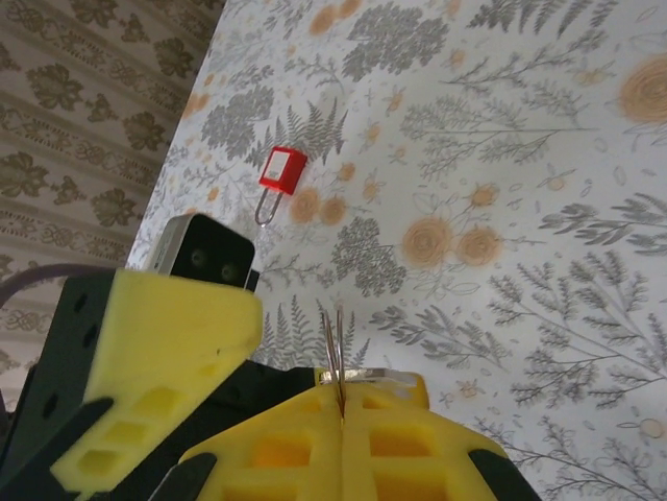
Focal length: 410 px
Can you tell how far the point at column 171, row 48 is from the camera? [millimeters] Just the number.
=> 704
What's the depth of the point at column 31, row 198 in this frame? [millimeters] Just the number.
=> 605
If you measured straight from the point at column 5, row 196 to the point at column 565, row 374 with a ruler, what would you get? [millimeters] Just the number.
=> 719
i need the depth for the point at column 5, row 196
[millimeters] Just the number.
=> 582
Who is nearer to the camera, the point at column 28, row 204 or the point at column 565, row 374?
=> point at column 565, row 374
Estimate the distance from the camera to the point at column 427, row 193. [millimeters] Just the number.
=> 326
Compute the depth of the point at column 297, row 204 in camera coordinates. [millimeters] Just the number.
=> 421
